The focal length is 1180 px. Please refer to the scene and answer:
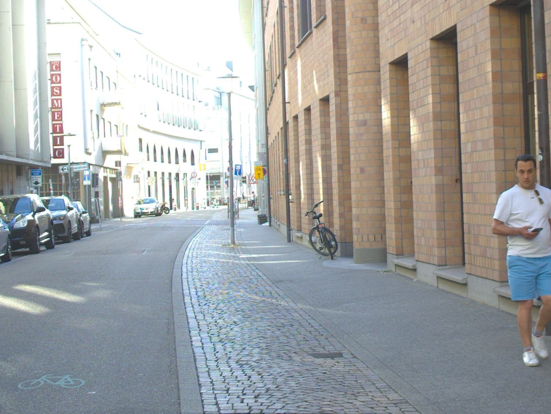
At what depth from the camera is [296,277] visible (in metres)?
20.3

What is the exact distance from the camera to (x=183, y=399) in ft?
29.1

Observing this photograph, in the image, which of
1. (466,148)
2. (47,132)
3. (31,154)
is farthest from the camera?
(47,132)

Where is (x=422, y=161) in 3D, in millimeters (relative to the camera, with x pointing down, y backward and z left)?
(-739, -19423, -2416)

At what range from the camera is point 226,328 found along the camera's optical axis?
1324 cm

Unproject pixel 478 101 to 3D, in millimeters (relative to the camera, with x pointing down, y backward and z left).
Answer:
(-1281, -14414, -2480)

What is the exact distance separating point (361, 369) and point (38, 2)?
152ft

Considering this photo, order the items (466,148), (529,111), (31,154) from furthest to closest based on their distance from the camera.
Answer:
(31,154), (466,148), (529,111)

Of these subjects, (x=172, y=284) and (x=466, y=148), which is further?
(x=172, y=284)

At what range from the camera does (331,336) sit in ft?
41.1

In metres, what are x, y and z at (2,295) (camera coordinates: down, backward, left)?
(1.33, -17.80, 4.12)

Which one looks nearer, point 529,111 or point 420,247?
point 529,111

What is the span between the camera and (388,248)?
21.9 m

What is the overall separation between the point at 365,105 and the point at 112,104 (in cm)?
5688

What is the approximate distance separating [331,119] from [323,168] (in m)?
3.15

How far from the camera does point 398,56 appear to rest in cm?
1942

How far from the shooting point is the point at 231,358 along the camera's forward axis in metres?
10.9

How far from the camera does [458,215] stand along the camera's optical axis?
16442 mm

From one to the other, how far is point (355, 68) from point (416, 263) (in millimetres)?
7180

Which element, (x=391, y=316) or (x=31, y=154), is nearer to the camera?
(x=391, y=316)

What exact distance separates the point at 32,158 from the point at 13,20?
5.61 meters

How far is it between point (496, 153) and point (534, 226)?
4.18m

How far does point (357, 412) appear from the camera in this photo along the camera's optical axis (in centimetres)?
837
